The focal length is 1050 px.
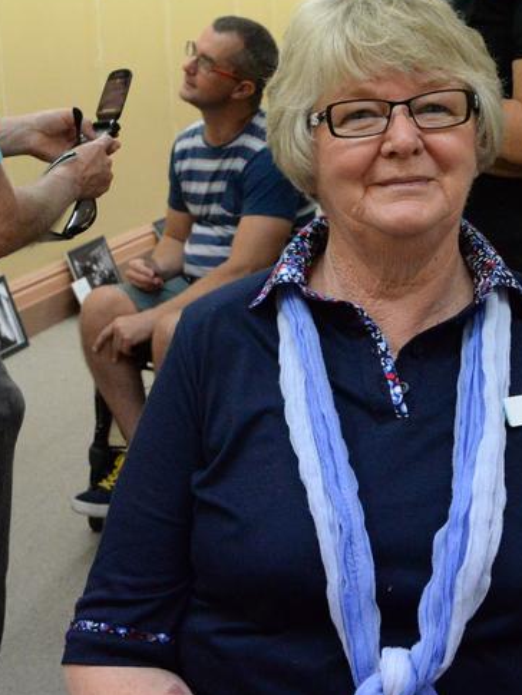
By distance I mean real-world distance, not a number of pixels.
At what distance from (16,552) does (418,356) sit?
206cm

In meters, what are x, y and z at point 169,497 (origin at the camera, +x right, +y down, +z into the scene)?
(-0.10, 0.17, 1.16)

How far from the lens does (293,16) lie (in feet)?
4.17

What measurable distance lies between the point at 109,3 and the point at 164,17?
685 mm

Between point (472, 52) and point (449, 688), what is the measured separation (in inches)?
28.5

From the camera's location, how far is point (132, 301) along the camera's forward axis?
3.02m

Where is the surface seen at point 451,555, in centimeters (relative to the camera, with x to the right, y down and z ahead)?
(19, 21, 106)

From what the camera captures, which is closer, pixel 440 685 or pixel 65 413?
pixel 440 685

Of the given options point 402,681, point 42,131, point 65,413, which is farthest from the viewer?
point 65,413

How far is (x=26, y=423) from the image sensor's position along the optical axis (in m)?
3.88

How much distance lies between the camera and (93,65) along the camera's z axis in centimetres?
543

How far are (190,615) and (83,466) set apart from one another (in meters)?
2.40

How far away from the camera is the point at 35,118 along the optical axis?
1776 millimetres

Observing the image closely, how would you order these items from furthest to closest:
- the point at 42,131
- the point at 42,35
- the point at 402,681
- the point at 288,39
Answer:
1. the point at 42,35
2. the point at 42,131
3. the point at 288,39
4. the point at 402,681

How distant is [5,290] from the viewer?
4624 millimetres

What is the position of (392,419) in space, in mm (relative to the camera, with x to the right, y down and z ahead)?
(144, 78, 1151)

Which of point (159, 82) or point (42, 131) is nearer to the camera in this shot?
point (42, 131)

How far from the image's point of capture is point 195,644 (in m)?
1.16

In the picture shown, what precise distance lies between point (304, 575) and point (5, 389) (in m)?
0.60

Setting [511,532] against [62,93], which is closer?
[511,532]

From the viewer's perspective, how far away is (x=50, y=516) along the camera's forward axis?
3.18 m

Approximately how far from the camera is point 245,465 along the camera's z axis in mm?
1140

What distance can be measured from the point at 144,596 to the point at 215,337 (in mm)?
299
